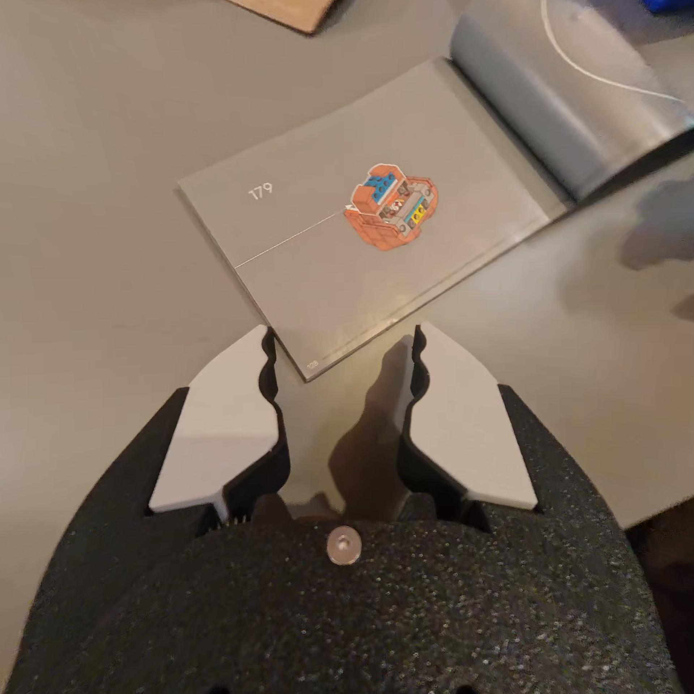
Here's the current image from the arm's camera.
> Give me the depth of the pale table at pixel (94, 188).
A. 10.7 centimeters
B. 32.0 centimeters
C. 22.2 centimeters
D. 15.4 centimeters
D
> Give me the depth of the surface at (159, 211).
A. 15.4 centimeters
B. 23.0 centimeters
A
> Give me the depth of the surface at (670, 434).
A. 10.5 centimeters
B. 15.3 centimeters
B
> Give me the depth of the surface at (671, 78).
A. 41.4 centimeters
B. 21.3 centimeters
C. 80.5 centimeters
B
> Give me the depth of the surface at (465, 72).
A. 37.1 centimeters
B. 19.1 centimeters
B
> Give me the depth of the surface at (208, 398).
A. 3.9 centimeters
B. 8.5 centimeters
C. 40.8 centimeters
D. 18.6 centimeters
B
